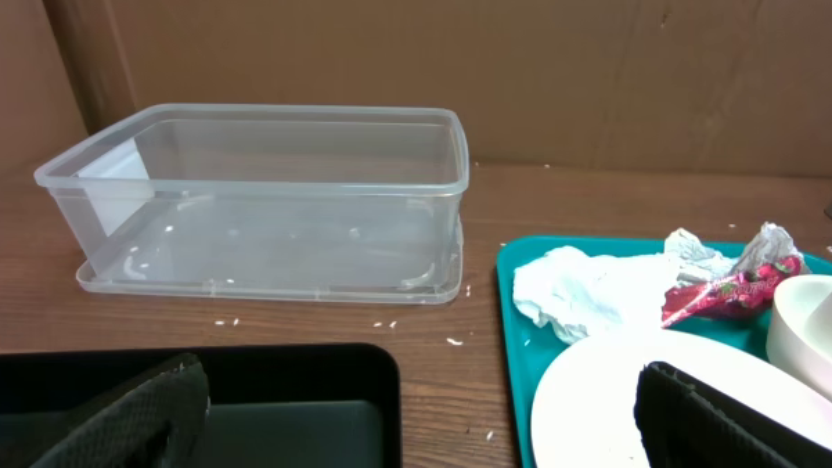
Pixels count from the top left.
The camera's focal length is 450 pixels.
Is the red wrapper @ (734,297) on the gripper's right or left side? Right.
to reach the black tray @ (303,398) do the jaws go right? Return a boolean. False
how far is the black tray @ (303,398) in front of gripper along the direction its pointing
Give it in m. 0.13 m.
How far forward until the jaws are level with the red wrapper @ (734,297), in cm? 20 cm.
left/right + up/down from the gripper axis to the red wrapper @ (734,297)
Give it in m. 0.23 m right / 0.12 m down.
